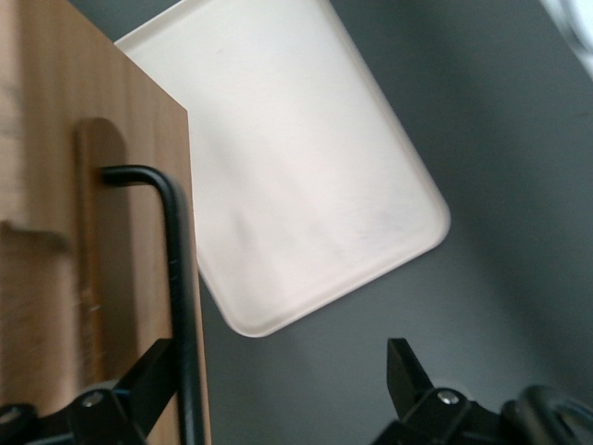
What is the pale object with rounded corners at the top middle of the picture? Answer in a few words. A white rectangular tray or lid
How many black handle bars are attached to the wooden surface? There is one black handle bar on the wooden surface.
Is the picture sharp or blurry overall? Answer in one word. Blurry
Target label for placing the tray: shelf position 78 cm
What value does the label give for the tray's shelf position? The label gives a shelf position of 78 cm.
The handle bar at pixel (181,278) and the spot at (525,46): which is further from the camera? Answer in a sentence. Seen from the camera, of the handle bar at pixel (181,278) and the spot at (525,46) the further one is the spot at (525,46).
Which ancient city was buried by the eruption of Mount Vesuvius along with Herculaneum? Pompeii was buried along with Herculaneum in AD 79.
How far back from the lens is the spot at (453,119)? Answer in a sentence. The distance from the camera to the spot at (453,119) is 40.2 cm.
